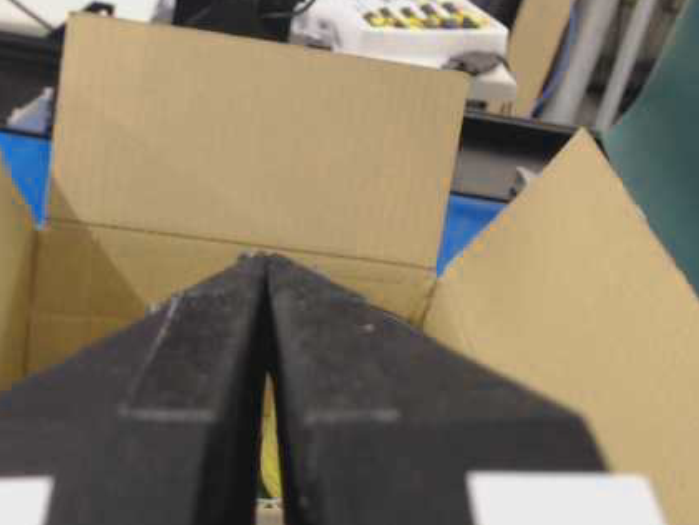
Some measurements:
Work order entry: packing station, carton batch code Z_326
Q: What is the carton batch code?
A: Z_326
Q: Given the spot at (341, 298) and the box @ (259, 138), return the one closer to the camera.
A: spot at (341, 298)
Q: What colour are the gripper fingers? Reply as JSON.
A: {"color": "black"}
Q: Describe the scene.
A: A dark two-fingered gripper points into an open container with its flaps spread out. Something yellow is partly visible between the fingers. Behind it are a blue surface, a dark rail and some white equipment.
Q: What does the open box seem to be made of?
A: It seems to be made of cardboard.
